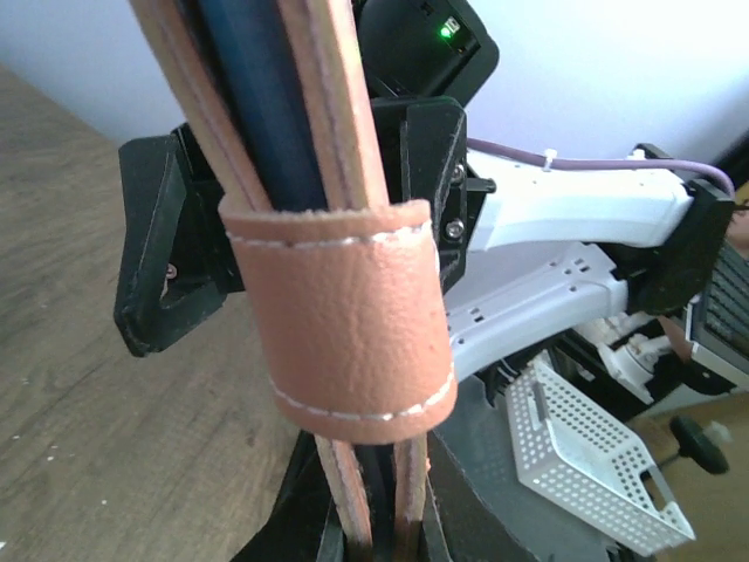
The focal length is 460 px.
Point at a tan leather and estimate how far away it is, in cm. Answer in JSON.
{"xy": [342, 283], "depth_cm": 5.2}
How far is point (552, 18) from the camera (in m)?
0.567
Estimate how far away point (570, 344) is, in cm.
123.5
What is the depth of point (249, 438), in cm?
44.2
